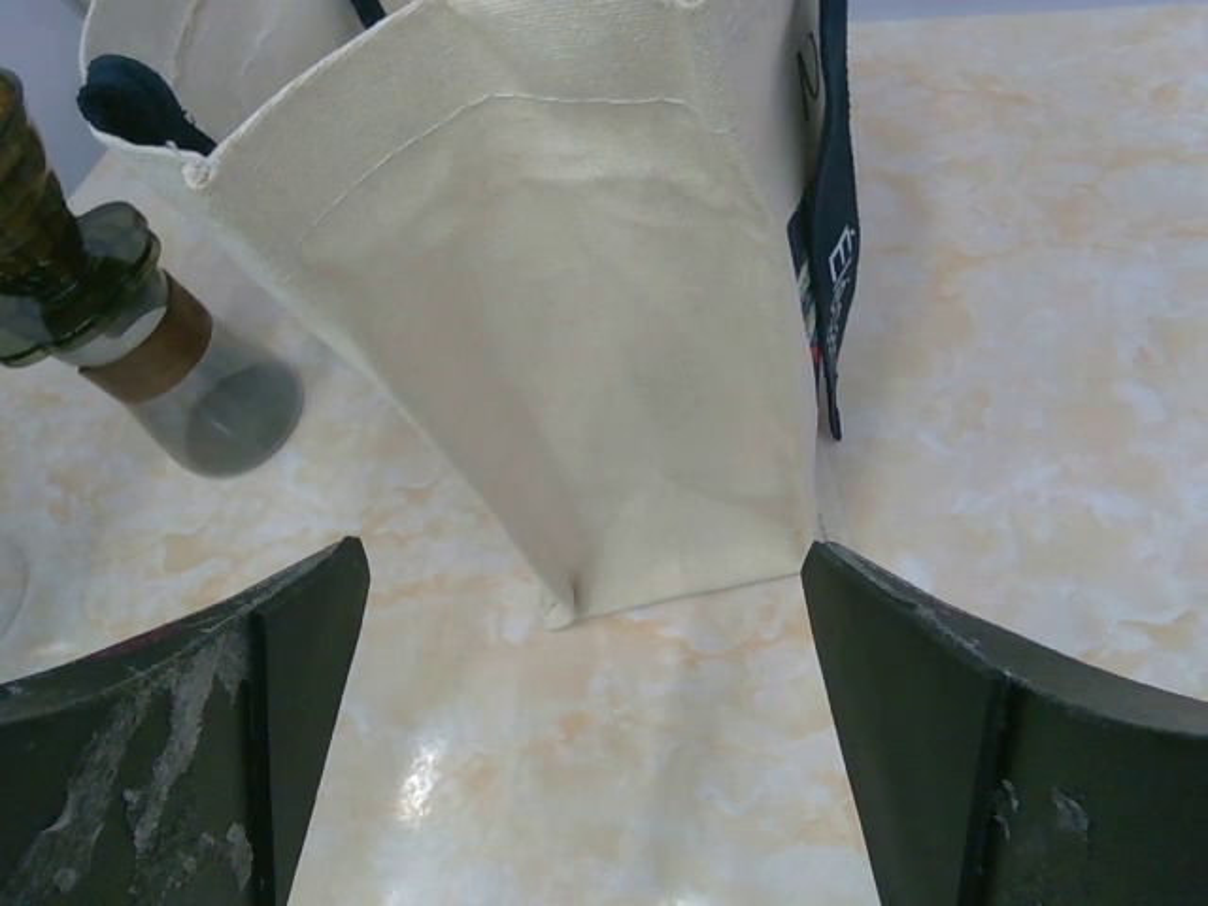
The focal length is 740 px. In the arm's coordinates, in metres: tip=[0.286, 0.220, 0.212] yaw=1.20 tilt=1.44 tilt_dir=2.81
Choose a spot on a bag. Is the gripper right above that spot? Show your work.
Bag: pixel (565, 284)
Going straight down, the gripper lands at: (709, 748)
Offset right in the image ≈ -0.015 m
Offset up in the image ≈ 0.104 m
Image right, in the arm's axes = (cos(yaw), sin(yaw)) = (cos(1.20), sin(1.20)) = (0.362, 0.932)
Image up, in the arm's axes = (-sin(yaw), cos(yaw)) = (-0.932, 0.362)
Move = offset right · image right + offset up · image up = -0.015 · (0.362, 0.932) + 0.104 · (-0.932, 0.362) = (-0.102, 0.024) m
New position = tip + move = (0.286, 0.220) + (-0.102, 0.024) = (0.184, 0.244) m
Distance to move = √((-0.102)² + 0.024²) = 0.105 m
Lined up (within 0.02 m)? 0.105 ≥ 0.02, so no
